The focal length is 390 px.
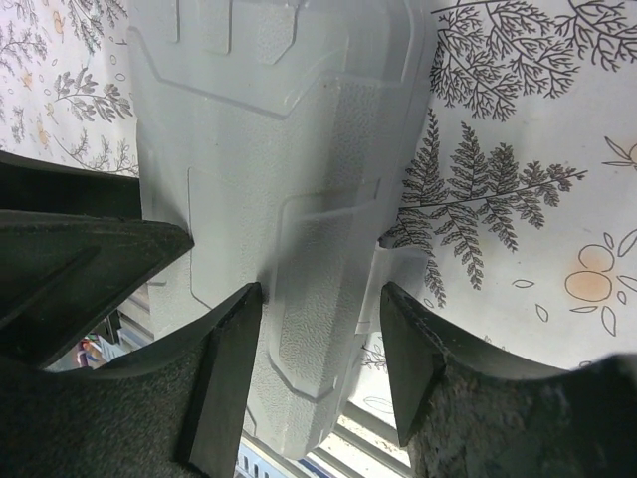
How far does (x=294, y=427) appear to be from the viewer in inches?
6.72

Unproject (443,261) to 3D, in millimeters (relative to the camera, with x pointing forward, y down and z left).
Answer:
(154, 7, -48)

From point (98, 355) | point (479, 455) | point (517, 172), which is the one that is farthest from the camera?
point (98, 355)

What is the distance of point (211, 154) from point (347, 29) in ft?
0.222

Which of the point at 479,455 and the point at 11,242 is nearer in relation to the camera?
the point at 479,455

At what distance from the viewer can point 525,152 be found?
12.5cm

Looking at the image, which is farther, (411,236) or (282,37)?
(411,236)

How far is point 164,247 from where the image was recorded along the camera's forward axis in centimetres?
16.3

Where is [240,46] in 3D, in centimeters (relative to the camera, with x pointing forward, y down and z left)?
(11.6, -5.9, 2.4)

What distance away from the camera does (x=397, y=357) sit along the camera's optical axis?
0.114m

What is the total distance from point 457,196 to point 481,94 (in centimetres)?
3.6

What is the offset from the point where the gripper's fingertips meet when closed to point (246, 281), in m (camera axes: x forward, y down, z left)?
(0.005, -0.004, 0.029)

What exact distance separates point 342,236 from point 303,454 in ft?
0.373

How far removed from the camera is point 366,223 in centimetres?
12.8

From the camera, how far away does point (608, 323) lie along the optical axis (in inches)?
4.95

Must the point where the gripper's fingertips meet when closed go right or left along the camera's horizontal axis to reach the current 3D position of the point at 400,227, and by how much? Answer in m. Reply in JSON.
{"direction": "right", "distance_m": 0.033}

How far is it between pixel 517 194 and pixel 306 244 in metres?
0.073

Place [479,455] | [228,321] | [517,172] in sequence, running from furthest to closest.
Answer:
[517,172] → [228,321] → [479,455]

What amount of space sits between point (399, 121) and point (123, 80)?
0.671 feet

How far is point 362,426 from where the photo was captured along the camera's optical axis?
0.213 meters

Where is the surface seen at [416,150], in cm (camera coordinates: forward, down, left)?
(14.6, -3.5, -3.5)

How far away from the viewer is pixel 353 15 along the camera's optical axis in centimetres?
9.6

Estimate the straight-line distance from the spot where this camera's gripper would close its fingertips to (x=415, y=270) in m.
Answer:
0.042

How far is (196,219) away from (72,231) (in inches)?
1.75

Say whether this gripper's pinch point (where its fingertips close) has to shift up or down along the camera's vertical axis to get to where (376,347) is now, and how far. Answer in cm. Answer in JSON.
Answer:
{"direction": "down", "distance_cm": 3.1}

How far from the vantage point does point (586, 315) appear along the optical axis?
0.423ft

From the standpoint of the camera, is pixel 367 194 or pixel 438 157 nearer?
pixel 367 194
